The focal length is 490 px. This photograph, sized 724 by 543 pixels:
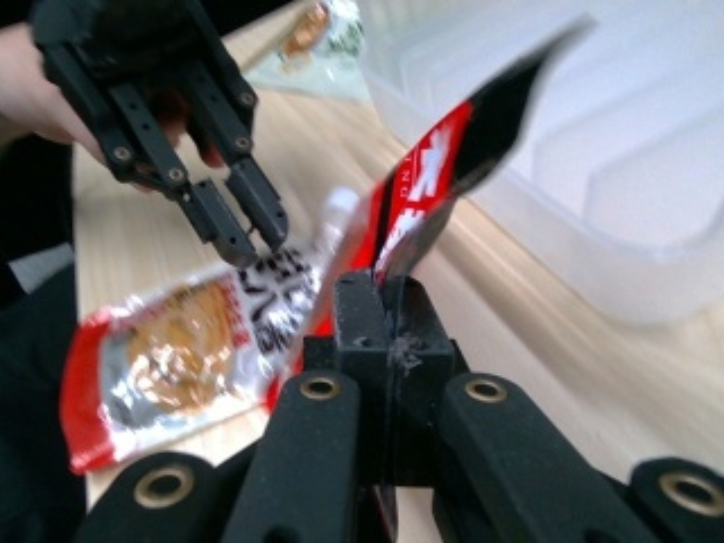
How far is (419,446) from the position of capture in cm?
7.8

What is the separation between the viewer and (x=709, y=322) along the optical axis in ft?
0.618

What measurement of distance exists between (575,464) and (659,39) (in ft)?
0.868

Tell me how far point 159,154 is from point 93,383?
0.346ft

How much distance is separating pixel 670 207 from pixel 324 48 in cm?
30.8

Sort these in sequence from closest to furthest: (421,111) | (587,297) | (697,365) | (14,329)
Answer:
(697,365) → (587,297) → (421,111) → (14,329)

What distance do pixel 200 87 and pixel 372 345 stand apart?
18.2 centimetres

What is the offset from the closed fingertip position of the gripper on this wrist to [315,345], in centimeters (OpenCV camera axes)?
(-0.9, 0.7, -2.2)

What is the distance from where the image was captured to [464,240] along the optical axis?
244mm

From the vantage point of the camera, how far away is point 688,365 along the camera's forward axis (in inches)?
7.06

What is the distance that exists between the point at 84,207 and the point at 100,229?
0.148 feet

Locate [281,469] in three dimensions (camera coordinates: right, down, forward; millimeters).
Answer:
(-9, 22, 54)

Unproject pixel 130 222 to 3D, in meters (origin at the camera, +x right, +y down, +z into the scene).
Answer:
(-0.163, -0.034, 0.333)

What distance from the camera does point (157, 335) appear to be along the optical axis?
0.221 metres

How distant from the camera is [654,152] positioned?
21.3cm

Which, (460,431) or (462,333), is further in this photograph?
(462,333)

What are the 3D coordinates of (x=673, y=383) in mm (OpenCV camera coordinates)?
(106, 39, 177)

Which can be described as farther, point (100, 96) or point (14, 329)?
point (14, 329)

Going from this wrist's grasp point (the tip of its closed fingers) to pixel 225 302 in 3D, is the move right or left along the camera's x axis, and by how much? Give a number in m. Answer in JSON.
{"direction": "left", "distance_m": 0.065}

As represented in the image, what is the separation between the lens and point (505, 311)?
0.211 metres

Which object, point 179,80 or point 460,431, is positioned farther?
point 179,80

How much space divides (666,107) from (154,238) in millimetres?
294

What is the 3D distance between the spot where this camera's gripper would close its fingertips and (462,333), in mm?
107

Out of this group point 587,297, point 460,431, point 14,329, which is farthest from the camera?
point 14,329

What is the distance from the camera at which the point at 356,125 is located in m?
0.340

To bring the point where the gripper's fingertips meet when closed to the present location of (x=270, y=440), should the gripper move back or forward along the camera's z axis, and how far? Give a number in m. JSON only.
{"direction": "back", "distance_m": 0.054}

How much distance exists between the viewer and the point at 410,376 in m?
0.075
